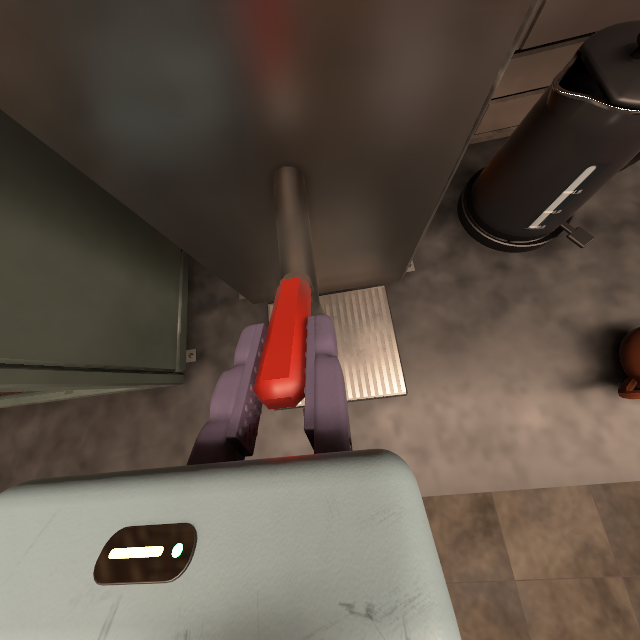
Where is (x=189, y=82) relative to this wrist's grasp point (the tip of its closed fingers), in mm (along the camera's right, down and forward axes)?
(-64, -131, 9)

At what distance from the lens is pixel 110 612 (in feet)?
0.129

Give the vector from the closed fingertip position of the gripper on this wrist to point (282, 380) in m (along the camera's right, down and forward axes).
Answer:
(-0.008, 0.017, -0.033)

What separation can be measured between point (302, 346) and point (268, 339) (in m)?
0.016

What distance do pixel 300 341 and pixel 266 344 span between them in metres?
0.015

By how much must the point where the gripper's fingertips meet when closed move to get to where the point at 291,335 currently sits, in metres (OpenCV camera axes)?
(-0.007, 0.002, -0.015)

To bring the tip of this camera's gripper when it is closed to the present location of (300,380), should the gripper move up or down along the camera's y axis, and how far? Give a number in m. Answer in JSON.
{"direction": "down", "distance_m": 0.018}

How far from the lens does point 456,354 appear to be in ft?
1.302

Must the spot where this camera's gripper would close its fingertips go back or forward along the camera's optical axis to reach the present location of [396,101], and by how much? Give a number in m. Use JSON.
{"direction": "forward", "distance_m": 0.029}

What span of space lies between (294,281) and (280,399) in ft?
0.246

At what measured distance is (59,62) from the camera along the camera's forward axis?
11.4 cm

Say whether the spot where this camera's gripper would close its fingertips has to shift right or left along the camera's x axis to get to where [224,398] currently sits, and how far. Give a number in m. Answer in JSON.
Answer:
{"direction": "left", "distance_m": 0.029}

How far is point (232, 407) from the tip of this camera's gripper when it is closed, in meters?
0.051

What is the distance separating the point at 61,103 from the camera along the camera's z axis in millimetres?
129

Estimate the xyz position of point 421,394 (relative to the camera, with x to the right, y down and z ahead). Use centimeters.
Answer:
(16.6, 12.1, 38.9)

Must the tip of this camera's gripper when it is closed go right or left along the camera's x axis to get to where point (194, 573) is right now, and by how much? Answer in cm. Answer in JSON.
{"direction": "left", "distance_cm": 1.6}

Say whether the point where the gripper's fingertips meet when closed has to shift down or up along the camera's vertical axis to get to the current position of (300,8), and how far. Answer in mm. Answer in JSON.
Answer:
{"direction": "up", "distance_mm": 144}

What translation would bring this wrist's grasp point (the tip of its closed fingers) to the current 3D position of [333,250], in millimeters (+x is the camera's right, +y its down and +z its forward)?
(23, -93, 187)

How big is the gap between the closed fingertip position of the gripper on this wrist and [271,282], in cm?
27.2

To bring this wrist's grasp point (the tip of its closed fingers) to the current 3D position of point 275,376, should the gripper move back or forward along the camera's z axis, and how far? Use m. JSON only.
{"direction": "back", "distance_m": 0.032}
